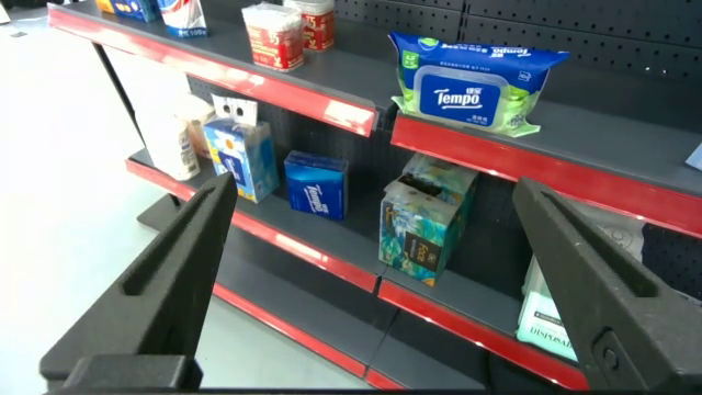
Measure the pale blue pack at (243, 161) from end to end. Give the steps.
Real size ≈ 20.7 cm
Endpoints: (235, 122), (251, 200)
Size in pixels = √((251 − 235)² + (200 − 122)²) = 80 px
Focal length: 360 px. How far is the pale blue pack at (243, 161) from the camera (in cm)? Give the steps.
Depth = focal length × real size ÷ size in pixels = 360 × 20.7 ÷ 80 = 93.2 cm
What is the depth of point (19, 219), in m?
1.780
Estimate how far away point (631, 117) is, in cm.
48.3
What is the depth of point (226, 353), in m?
1.236
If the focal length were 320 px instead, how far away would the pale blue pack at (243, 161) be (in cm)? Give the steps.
Depth = focal length × real size ÷ size in pixels = 320 × 20.7 ÷ 80 = 82.8 cm
